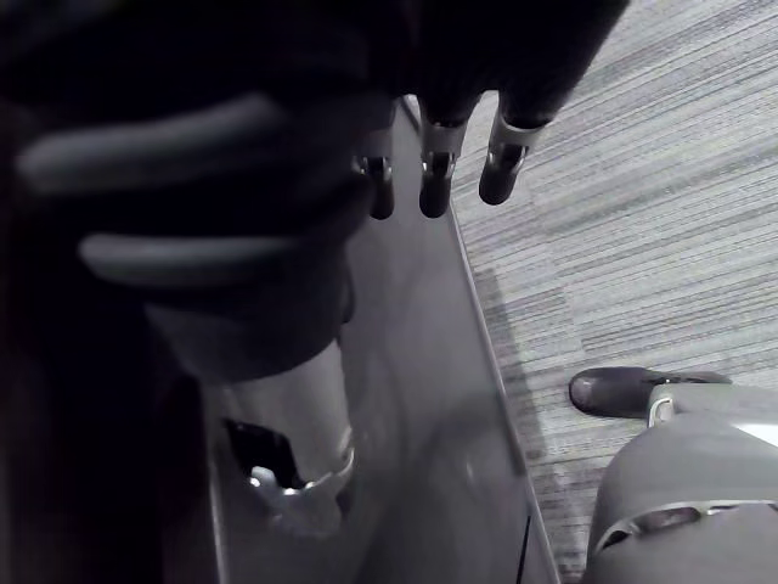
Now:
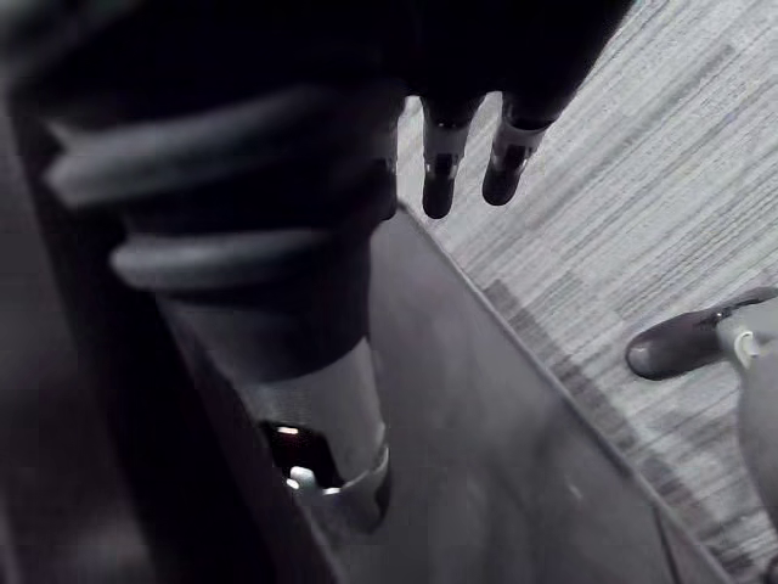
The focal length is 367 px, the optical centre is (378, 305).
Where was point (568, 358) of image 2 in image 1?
[520, 363]
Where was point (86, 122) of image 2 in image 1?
on the gripper
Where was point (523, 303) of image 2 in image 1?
[504, 299]
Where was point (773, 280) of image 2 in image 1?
[730, 371]
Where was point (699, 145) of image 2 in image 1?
[731, 222]
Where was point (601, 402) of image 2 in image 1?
[529, 412]
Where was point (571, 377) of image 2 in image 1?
[515, 382]
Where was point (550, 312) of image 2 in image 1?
[524, 317]
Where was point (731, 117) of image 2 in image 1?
[772, 208]
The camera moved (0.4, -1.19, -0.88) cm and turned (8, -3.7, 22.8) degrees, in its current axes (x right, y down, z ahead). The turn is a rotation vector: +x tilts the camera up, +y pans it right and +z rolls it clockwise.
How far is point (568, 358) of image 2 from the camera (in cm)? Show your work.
Same point in image 1: (520, 363)
Lens distortion: small
Corrected for the turn = (520, 363) rotated by (-8, 3.7, -22.8) degrees = (573, 350)
Disparity in y = 350 - 358 = -8 px, too small to triangulate
Depth by eye ≈ 56.7 cm
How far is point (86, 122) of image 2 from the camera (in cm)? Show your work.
Same point in image 1: it moves with the camera, so can't triangulate
Depth by eye ≈ 4.2 cm
